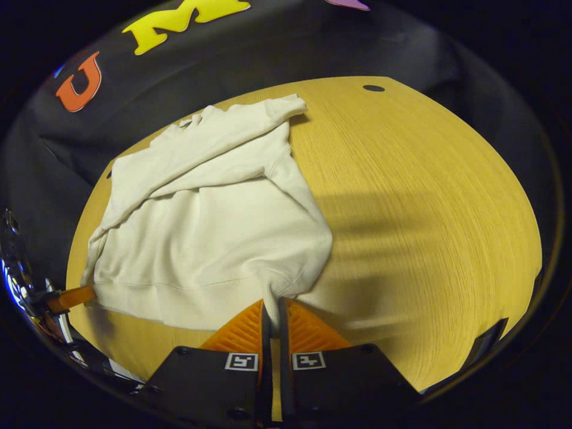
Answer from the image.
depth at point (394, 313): 119 millimeters.
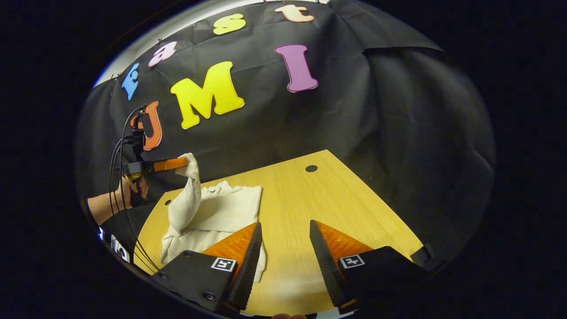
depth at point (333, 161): 624 millimeters.
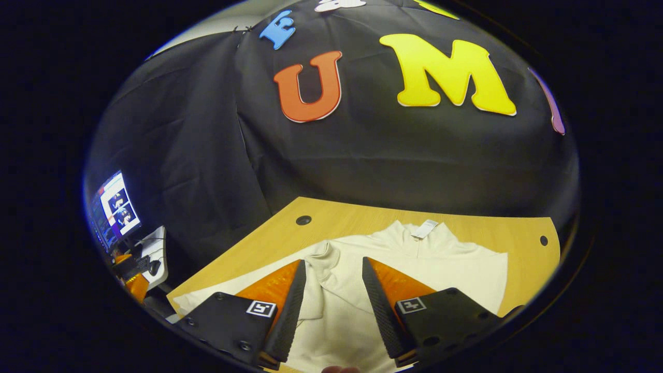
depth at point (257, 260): 400 millimeters.
